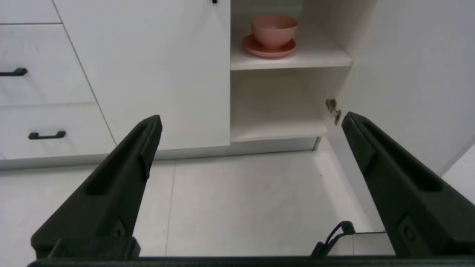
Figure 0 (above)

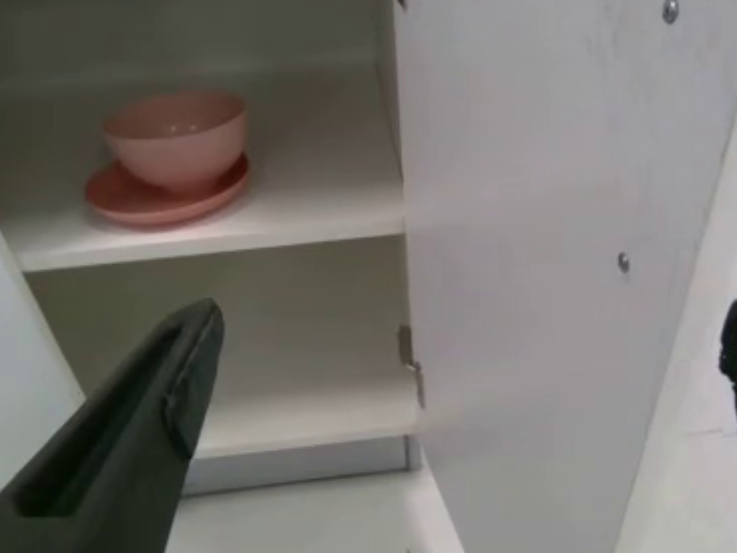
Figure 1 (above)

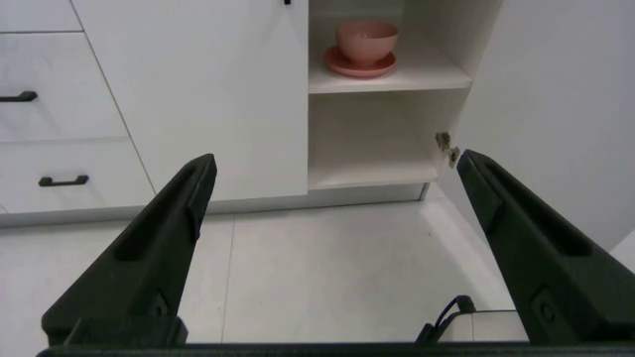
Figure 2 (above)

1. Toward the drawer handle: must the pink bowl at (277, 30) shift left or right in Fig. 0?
left
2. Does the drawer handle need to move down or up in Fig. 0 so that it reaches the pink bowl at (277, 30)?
up
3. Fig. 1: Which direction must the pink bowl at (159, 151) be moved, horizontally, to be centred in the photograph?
right
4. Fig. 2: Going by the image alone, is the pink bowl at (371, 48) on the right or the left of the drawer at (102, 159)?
right
